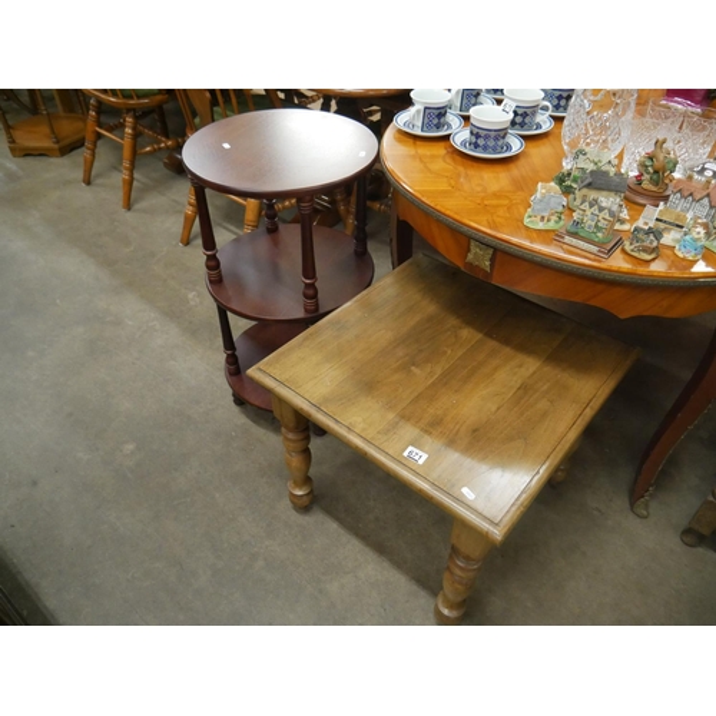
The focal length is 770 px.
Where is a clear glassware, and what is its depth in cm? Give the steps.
Location: (597, 122)
Edges: (562, 162), (635, 89)
Size in the image = √((635 − 562)² + (162 − 89)²) = 103 px
Physical size ≈ 19.9 cm
Depth = focal length × physical size ÷ size in the image = 770 × 19.9 ÷ 103 = 148.8 cm
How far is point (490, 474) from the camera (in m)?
1.275
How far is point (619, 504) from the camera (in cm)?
174.7
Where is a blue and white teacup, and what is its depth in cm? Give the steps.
Location: (489, 129)
Edges: (487, 153), (490, 105)
Size in the image = √((490 − 487)² + (153 − 105)²) = 48 px
Physical size ≈ 9.6 cm
Depth = focal length × physical size ÷ size in the image = 770 × 9.6 ÷ 48 = 154.0 cm
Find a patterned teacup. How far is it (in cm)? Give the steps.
Location: (526, 108)
Edges: (504, 98), (544, 116)
Size in the image = √((544 − 504)² + (116 − 98)²) = 44 px
Physical size ≈ 9.2 cm
Depth = focal length × physical size ÷ size in the image = 770 × 9.2 ÷ 44 = 161.0 cm
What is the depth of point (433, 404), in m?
1.380
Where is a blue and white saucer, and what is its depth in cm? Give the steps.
Location: (464, 145)
Edges: (450, 141), (523, 148)
Size in the image = √((523 − 450)² + (148 − 141)²) = 73 px
Physical size ≈ 14.9 cm
Depth = focal length × physical size ÷ size in the image = 770 × 14.9 ÷ 73 = 157.2 cm
